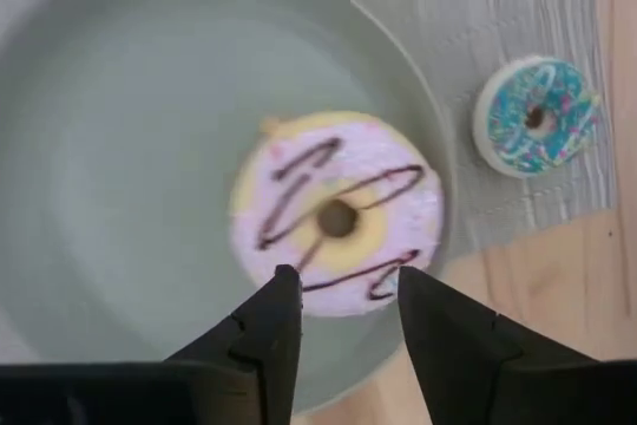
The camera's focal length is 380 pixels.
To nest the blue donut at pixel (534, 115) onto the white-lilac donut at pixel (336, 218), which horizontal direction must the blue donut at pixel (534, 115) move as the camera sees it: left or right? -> Left
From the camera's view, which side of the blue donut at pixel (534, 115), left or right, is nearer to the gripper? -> Left
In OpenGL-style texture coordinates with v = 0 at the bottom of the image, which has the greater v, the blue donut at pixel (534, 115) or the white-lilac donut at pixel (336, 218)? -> The blue donut
